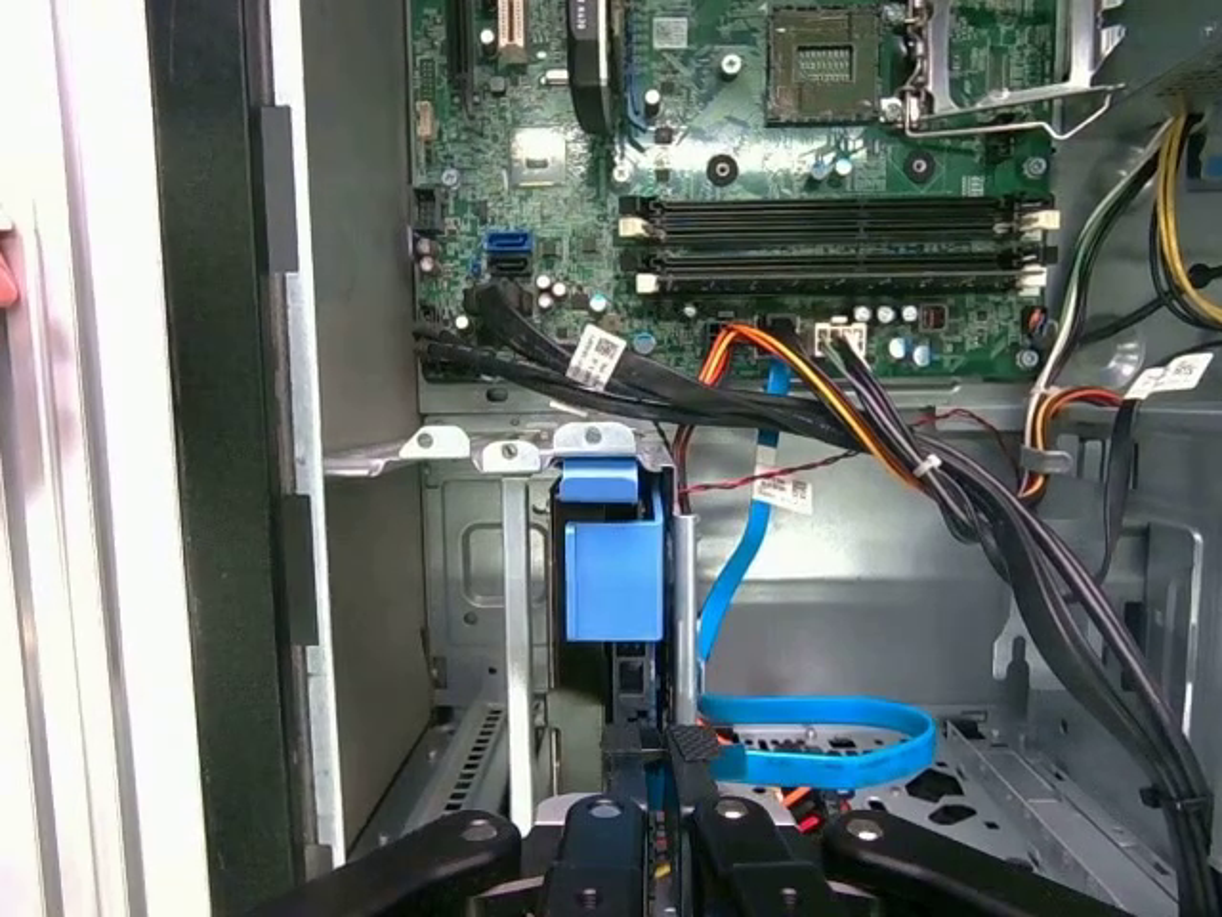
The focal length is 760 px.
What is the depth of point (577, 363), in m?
0.232
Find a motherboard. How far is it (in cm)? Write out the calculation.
Pixel: (676, 167)
Edge pixels: (413, 190), (1049, 190)
Apparent size = 1049 - 413 = 636 px
True size ≈ 24.3 cm
Depth = focal length × true size / apparent size = 760 × 24.3 / 636 = 29.0 cm
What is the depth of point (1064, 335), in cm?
28.5
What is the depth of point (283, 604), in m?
0.154
